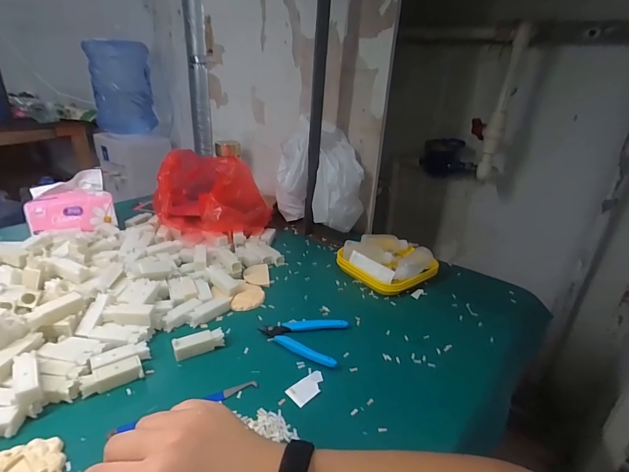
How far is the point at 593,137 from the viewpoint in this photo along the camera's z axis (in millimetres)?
810

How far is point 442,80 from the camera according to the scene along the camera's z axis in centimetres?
94.8

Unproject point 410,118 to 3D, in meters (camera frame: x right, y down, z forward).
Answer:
(0.274, -0.335, 1.028)

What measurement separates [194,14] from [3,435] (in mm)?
1226

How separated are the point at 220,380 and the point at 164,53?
1607 mm

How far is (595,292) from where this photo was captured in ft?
2.912

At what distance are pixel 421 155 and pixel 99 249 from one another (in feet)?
2.741

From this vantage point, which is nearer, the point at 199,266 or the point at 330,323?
the point at 330,323

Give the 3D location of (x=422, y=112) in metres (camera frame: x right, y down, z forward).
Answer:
(0.300, -0.344, 1.001)

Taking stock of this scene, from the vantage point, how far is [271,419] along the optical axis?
0.372 meters

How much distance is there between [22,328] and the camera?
0.418 metres

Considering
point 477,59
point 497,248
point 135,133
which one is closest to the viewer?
point 477,59

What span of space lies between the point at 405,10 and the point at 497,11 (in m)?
0.271

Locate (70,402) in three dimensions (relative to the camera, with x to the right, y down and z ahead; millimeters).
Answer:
(-260, 177, 384)

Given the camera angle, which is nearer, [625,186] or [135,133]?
[625,186]

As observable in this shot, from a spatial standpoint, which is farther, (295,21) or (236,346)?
(295,21)

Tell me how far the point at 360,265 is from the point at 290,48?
0.531m

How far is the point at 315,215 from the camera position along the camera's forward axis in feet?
2.527

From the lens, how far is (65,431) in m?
0.351

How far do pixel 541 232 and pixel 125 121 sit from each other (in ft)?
5.409

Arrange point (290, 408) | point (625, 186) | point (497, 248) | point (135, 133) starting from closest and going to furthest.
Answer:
point (290, 408)
point (625, 186)
point (497, 248)
point (135, 133)

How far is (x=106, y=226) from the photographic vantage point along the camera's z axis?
2.348 ft

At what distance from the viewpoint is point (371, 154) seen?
30.17 inches
